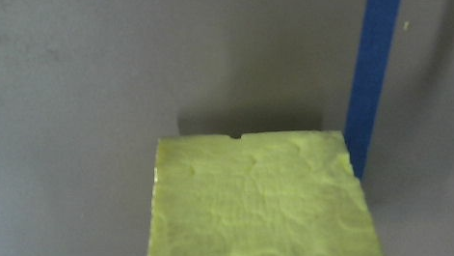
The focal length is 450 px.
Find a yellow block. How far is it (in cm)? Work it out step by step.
Position in the image: (264, 249)
Endpoints: (150, 234), (375, 234)
Apparent size = 375 - 150 = 225 px
Real size ≈ 5.8 cm
Distance = focal length × real size / apparent size = 450 × 5.8 / 225 = 11.6 cm
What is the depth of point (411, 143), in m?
0.167
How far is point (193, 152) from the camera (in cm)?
13.5
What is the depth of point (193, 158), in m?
0.133
